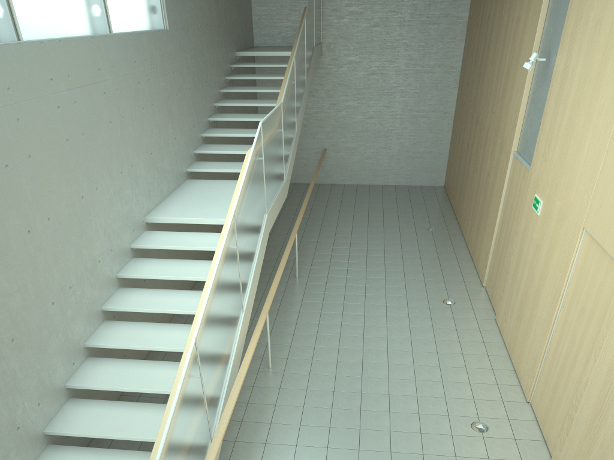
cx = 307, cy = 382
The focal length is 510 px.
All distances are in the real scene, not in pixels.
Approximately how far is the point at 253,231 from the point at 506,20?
565cm

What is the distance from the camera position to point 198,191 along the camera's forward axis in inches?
285

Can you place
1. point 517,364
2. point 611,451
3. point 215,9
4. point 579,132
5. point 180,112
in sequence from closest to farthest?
point 611,451
point 579,132
point 517,364
point 180,112
point 215,9

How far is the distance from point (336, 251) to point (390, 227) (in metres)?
1.71

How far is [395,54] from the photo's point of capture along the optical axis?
37.5ft

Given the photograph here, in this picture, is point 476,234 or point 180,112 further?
point 476,234

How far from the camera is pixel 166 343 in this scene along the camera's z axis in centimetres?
511

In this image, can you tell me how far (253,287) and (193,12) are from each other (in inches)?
201

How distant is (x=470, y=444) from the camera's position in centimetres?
526

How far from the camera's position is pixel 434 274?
8642mm

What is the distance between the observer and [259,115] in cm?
875

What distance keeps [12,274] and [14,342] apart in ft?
1.75

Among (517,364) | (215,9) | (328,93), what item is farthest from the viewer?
(328,93)

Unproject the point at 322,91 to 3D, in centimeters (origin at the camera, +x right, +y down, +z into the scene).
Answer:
(36, -686, 1203)

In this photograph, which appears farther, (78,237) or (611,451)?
(78,237)

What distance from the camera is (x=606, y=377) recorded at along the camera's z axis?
400cm

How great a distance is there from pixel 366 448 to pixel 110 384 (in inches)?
102

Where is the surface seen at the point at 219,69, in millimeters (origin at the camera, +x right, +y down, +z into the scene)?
(-1566, -5616, 9143)

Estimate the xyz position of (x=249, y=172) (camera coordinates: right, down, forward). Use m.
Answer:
(-0.59, -2.13, 5.18)

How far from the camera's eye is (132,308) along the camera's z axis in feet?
17.7

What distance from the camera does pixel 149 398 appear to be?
5943 mm

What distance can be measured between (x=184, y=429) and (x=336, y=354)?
334 cm

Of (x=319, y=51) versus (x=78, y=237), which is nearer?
(x=78, y=237)
